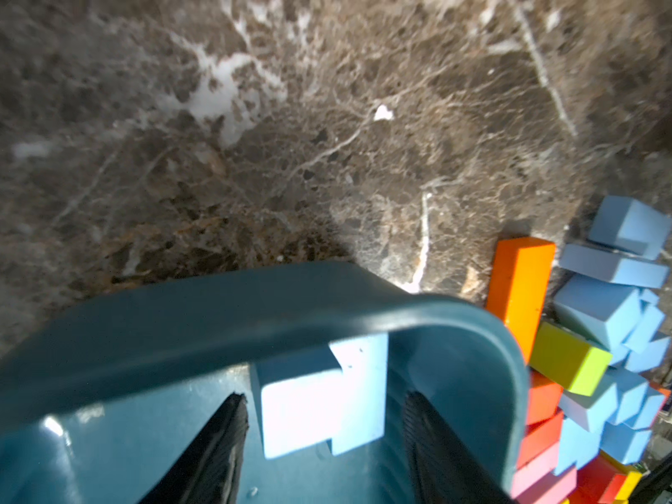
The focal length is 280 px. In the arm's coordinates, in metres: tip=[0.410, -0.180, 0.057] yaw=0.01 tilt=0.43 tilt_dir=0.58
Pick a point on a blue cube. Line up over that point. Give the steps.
Blue cube: at (631, 226)
Going straight down, the gripper lands at: (316, 394)
Error right in the picture ≈ 0.219 m
Error up in the picture ≈ 0.039 m
Picture right, in the arm's axes = (cos(yaw), sin(yaw)) = (cos(0.01), sin(0.01)) = (1.000, 0.010)
Picture up, in the arm's axes = (-sin(yaw), cos(yaw)) = (-0.010, 1.000)
Move = error right × picture right + error up × picture up = 0.219 × (1.000, 0.010) + 0.039 × (-0.010, 1.000) = (0.219, 0.041) m
Target = tip + move = (0.410, -0.180) + (0.219, 0.041) = (0.629, -0.139) m
Length of the move = √(0.219² + 0.041²) = 0.223 m
Lined up already (within 0.02 m)? 0.223 ≥ 0.02, so no
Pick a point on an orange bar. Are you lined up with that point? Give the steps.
Orange bar: at (525, 256)
Going straight down, the gripper lands at: (316, 394)
Error right in the picture ≈ 0.126 m
Error up in the picture ≈ 0.030 m
Picture right, in the arm's axes = (cos(yaw), sin(yaw)) = (cos(0.01), sin(0.01)) = (1.000, 0.010)
Picture up, in the arm's axes = (-sin(yaw), cos(yaw)) = (-0.010, 1.000)
Move = error right × picture right + error up × picture up = 0.126 × (1.000, 0.010) + 0.030 × (-0.010, 1.000) = (0.126, 0.031) m
Target = tip + move = (0.410, -0.180) + (0.126, 0.031) = (0.536, -0.149) m
Length of the move = √(0.126² + 0.031²) = 0.130 m
Lined up (within 0.02 m)? 0.130 ≥ 0.02, so no
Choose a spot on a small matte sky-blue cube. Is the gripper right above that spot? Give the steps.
Small matte sky-blue cube: at (597, 308)
Going straight down, the gripper lands at: (316, 394)
Error right in the picture ≈ 0.191 m
Error up in the picture ≈ -0.007 m, after correcting for the viewing angle (in raw pixels, the point is above the landing spot)
Picture right, in the arm's axes = (cos(yaw), sin(yaw)) = (cos(0.01), sin(0.01)) = (1.000, 0.010)
Picture up, in the arm's axes = (-sin(yaw), cos(yaw)) = (-0.010, 1.000)
Move = error right × picture right + error up × picture up = 0.191 × (1.000, 0.010) + (-0.007) × (-0.010, 1.000) = (0.191, -0.005) m
Target = tip + move = (0.410, -0.180) + (0.191, -0.005) = (0.601, -0.185) m
Length of the move = √(0.191² + (-0.005)²) = 0.191 m
Lined up (within 0.02 m)? 0.191 ≥ 0.02, so no
